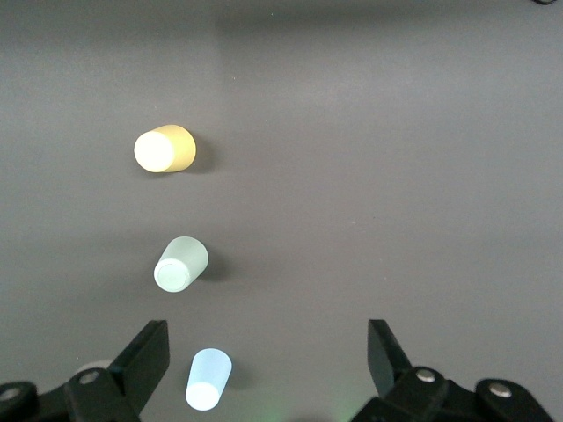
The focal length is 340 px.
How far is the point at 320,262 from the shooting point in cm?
60.8

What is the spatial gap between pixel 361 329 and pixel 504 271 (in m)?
0.281

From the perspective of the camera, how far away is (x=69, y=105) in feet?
1.761

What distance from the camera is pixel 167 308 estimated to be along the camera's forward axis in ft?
2.056

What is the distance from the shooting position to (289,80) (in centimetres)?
53.2

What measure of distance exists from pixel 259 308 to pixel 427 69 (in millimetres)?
495

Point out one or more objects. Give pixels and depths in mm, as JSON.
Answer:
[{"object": "blue cup", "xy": [208, 380], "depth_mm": 576}]

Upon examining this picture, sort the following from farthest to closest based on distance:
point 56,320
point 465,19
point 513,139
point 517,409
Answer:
point 56,320, point 513,139, point 465,19, point 517,409

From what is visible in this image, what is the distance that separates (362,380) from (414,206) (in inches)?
14.19

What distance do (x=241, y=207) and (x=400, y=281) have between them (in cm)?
31.7

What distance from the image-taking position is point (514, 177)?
1.882ft

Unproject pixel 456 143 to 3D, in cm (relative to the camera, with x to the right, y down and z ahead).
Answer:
(28.6, -11.3, 55.9)

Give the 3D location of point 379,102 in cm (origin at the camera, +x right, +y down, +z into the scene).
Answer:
(15.3, -17.6, 54.1)

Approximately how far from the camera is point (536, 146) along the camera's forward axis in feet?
1.841

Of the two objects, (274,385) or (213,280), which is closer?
(213,280)

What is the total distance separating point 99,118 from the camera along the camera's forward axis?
0.543 metres

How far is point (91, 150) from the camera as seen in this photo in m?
0.555

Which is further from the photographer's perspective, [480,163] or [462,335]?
[462,335]
